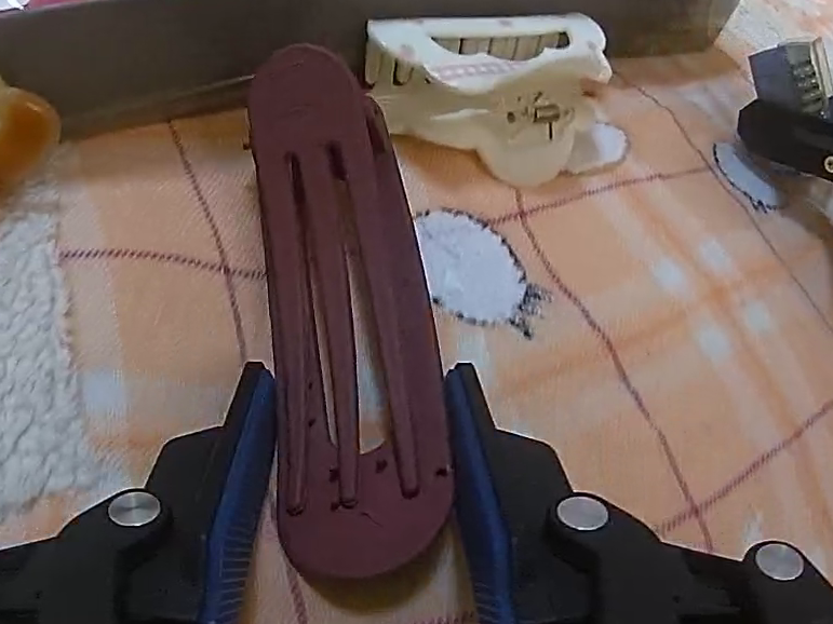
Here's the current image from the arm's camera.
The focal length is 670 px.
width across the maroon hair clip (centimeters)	2.9
